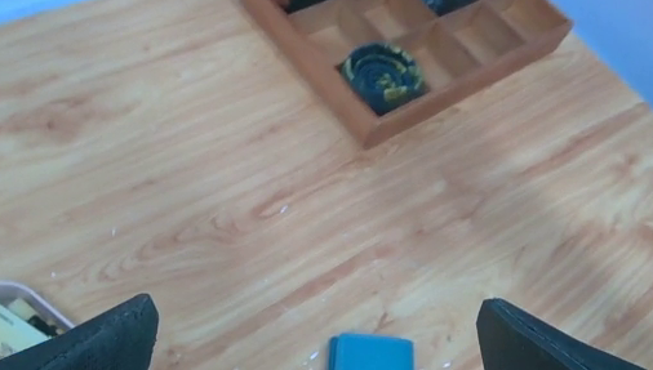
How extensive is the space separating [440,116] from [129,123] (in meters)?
0.355

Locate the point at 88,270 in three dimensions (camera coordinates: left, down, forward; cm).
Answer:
(21.5, 7.7, 49.4)

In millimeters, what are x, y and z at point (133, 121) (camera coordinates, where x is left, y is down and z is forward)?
(203, -66, 589)

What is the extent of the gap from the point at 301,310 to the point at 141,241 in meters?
0.163

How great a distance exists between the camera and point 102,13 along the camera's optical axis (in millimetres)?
663

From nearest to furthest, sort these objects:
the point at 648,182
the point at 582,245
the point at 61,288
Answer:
the point at 61,288
the point at 582,245
the point at 648,182

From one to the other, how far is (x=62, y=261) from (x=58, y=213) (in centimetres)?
5.0

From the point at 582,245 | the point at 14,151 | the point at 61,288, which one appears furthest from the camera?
the point at 582,245

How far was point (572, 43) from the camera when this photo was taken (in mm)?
802

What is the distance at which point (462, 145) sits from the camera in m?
0.660

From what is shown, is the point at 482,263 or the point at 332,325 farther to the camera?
the point at 482,263

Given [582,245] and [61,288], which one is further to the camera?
[582,245]

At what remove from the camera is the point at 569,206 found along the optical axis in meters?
0.643

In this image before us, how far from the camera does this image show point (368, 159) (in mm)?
622

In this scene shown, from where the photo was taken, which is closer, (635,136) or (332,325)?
(332,325)

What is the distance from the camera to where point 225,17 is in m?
0.696

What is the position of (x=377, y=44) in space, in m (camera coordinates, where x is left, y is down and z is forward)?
(-0.056, -0.155, 0.637)

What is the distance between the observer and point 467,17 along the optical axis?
0.738 metres

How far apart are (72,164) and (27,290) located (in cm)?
15.7

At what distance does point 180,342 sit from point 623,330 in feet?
1.466

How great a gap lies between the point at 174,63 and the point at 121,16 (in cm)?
9.4

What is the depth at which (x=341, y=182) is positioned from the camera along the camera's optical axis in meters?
0.599

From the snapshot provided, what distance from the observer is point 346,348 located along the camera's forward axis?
0.476 meters
